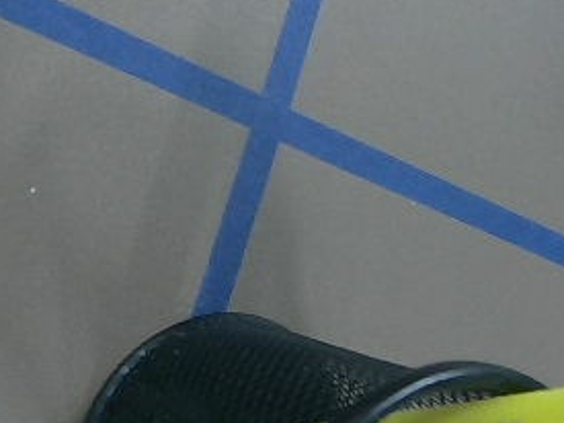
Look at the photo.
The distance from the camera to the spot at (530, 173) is 12.6 inches.
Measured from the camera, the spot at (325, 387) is 7.9 inches away.
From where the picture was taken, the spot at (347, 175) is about 11.1 inches away.
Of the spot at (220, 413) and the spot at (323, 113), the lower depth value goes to the spot at (220, 413).
